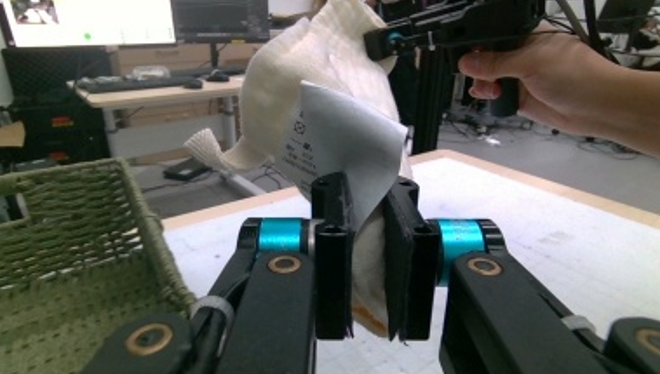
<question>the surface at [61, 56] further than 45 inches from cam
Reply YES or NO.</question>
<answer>YES</answer>
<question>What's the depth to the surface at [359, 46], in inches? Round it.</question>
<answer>In this image, the depth of the surface at [359, 46] is roughly 13 inches.</answer>
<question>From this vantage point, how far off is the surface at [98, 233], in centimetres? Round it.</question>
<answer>From the lens, the surface at [98, 233] is about 39 centimetres away.</answer>
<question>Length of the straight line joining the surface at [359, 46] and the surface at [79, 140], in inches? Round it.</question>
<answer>Straight-line distance, the surface at [359, 46] to the surface at [79, 140]: 105 inches.</answer>
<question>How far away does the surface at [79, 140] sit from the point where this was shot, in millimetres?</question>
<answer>Relative to the camera, the surface at [79, 140] sits at a depth of 2403 millimetres.</answer>
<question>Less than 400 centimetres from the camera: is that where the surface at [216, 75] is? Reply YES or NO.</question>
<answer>YES</answer>
